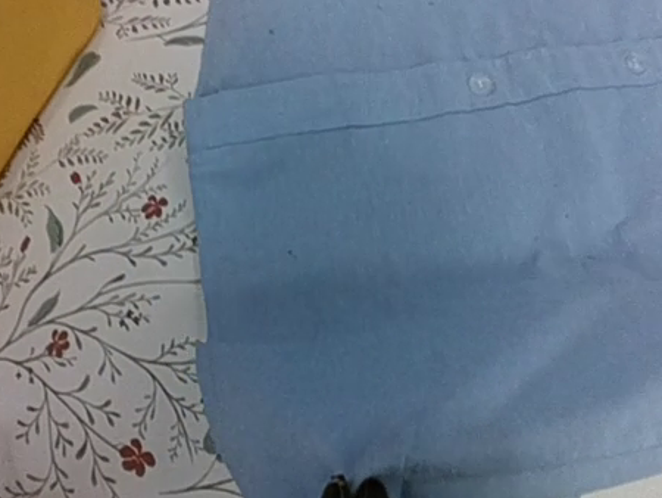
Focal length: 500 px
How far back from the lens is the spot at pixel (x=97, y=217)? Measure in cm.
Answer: The spot at pixel (x=97, y=217) sits about 25.6 cm away.
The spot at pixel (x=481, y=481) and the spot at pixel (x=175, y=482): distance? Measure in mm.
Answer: Somewhere around 134 mm.
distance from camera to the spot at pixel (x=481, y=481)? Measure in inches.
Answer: The spot at pixel (x=481, y=481) sits about 6.4 in away.
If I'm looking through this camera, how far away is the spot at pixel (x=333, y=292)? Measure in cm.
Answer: The camera is 20.1 cm from the spot at pixel (x=333, y=292).
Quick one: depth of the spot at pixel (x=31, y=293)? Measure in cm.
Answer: Approximately 25.0 cm.
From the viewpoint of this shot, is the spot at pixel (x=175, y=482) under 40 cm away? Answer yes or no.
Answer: yes
